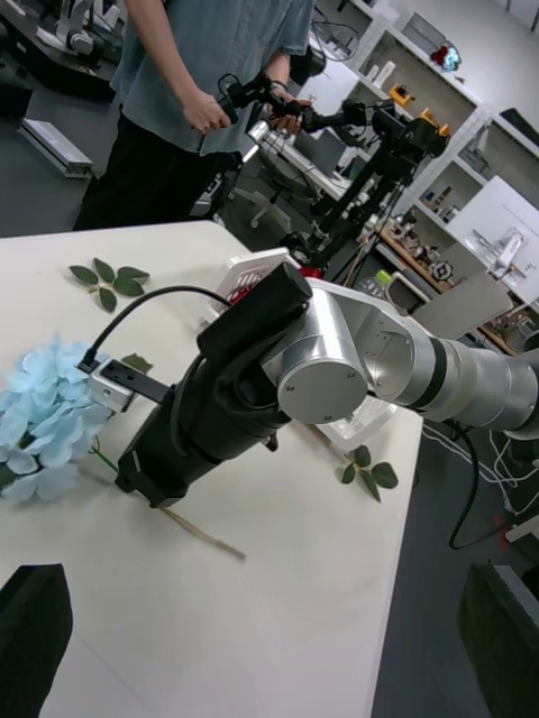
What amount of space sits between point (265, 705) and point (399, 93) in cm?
601.1

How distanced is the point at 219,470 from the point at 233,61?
3.456 ft

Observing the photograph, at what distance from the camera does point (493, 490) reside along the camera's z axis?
9.466 feet

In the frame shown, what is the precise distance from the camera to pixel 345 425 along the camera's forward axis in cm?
78.5

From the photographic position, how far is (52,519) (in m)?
0.396

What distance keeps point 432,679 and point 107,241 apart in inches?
69.62

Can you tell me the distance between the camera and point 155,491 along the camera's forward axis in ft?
1.262

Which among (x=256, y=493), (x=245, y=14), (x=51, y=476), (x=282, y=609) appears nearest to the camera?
(x=51, y=476)

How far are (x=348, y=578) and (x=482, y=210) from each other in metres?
2.762

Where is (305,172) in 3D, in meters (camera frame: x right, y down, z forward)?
(0.249, -1.200, 2.809)

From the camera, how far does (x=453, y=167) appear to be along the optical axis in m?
5.023

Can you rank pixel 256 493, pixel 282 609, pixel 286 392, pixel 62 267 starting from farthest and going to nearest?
1. pixel 62 267
2. pixel 256 493
3. pixel 282 609
4. pixel 286 392

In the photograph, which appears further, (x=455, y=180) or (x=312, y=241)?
(x=455, y=180)

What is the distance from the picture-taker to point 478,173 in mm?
5042

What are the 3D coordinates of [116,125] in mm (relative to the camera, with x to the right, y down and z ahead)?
(-1171, -1824, 3390)

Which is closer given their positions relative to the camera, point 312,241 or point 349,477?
point 349,477

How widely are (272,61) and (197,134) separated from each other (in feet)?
0.965

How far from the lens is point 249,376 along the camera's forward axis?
33.8 centimetres

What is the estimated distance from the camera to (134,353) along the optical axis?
614mm

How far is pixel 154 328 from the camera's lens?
0.683 meters

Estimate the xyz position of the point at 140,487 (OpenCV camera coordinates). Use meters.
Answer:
(-0.110, 0.113, 0.385)

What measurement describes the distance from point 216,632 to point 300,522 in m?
0.195

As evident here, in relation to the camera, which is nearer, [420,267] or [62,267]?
[62,267]
